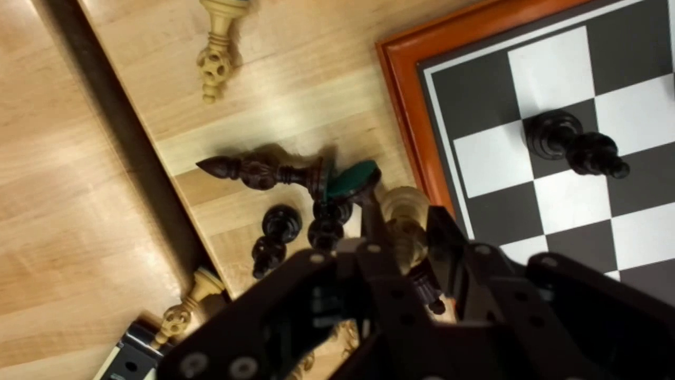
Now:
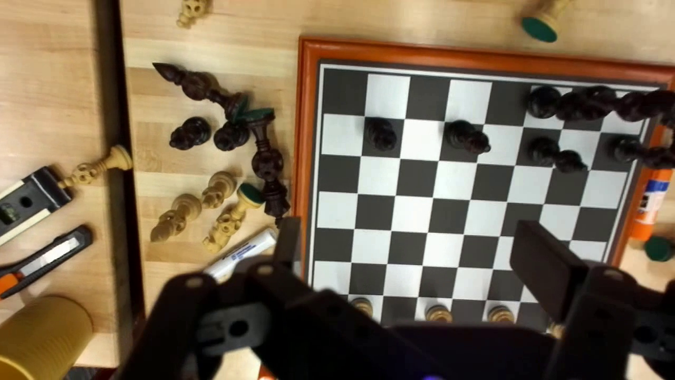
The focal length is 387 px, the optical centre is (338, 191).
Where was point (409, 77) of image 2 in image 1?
[583, 26]
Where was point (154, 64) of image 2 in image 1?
[198, 164]
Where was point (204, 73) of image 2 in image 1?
[264, 147]
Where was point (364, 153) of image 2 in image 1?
[537, 173]
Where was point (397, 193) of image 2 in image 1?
[614, 213]
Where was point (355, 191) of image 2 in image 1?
[540, 232]
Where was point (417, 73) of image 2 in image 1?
[596, 13]
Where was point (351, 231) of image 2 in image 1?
hidden
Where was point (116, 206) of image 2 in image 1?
hidden
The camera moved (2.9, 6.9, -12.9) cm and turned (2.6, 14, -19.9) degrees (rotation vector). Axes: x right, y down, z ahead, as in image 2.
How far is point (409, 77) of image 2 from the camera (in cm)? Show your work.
Same point in image 1: (583, 26)
Lens distortion: small
Corrected for the turn = (583, 26) rotated by (-2.6, -14, 19.9) degrees = (497, 130)
Parallax in x = 497 − 409 = 88 px
Pixels from centre = 497 − 338 = 159 px
Depth = (focal length × move right − pixels from centre × move ahead) ÷ parallax = (387 × 2.9 − 159 × (-12.9)) ÷ 88 = (1122.3 − (-2051.1)) ÷ 88 = 3173.4 ÷ 88 = 36.1 cm
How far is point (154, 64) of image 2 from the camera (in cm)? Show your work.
Same point in image 1: (198, 164)
Lens distortion: small
Corrected for the turn = (198, 164) rotated by (-2.6, -14, 19.9) degrees = (99, 110)
Parallax in x = 99 − 154 = -55 px
Pixels from centre = 99 − 338 = -239 px
Depth = (focal length × move right − pixels from centre × move ahead) ÷ parallax = (387 × 2.9 − (-239) × (-12.9)) ÷ (-55) = (1122.3 − 3083.1) ÷ (-55) = -1960.8 ÷ (-55) = 35.7 cm
